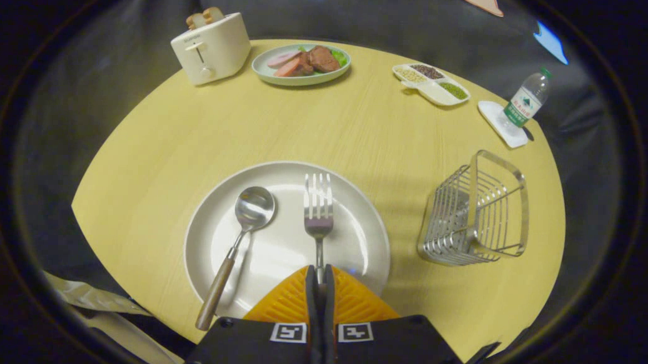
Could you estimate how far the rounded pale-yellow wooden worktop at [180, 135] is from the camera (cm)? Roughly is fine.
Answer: 30 centimetres
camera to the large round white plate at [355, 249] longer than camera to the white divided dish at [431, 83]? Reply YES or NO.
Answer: NO
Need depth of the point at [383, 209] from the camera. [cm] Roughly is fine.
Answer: 23 centimetres
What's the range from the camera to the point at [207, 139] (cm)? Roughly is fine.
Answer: 29 centimetres
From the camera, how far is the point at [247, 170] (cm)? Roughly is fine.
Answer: 22 centimetres
